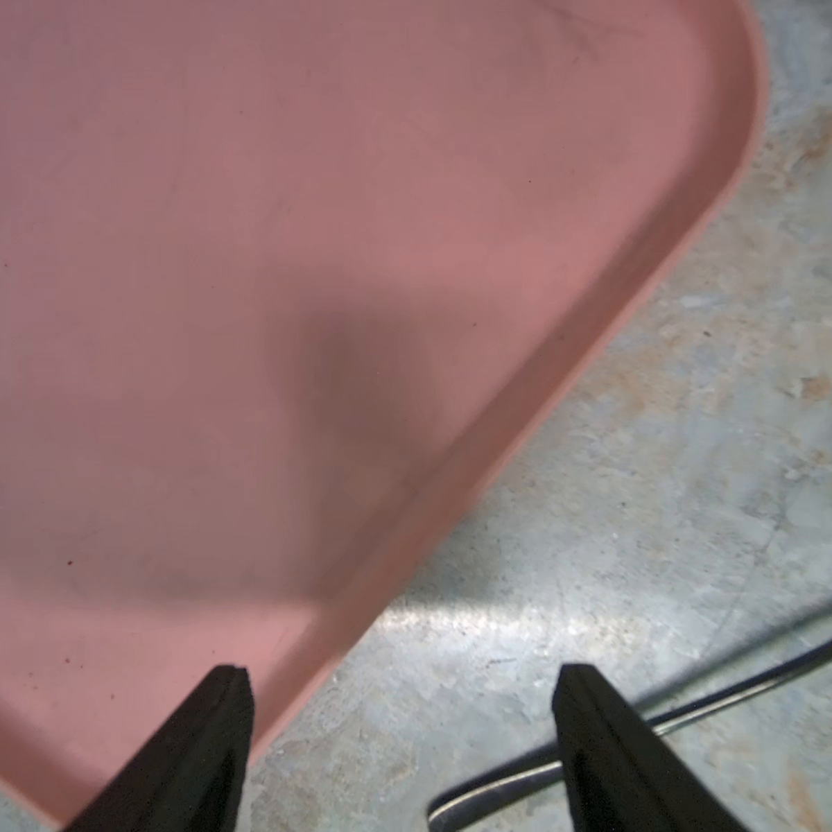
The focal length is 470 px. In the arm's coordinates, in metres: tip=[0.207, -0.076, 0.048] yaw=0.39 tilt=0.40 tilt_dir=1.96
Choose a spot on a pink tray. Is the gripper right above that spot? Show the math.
Pink tray: at (191, 275)
Where the gripper would land: (404, 595)
Offset right in the image ≈ -0.056 m
Offset up in the image ≈ 0.084 m
Image right, in the arm's axes = (cos(yaw), sin(yaw)) = (cos(0.39), sin(0.39)) = (0.925, 0.380)
Image up, in the arm's axes = (-sin(yaw), cos(yaw)) = (-0.380, 0.925)
Move = offset right × image right + offset up × image up = -0.056 × (0.925, 0.380) + 0.084 × (-0.380, 0.925) = (-0.084, 0.056) m
Target = tip + move = (0.207, -0.076) + (-0.084, 0.056) = (0.123, -0.020) m
Distance to move = √((-0.084)² + 0.056²) = 0.101 m
Lined up (within 0.02 m)? 0.101 ≥ 0.02, so no
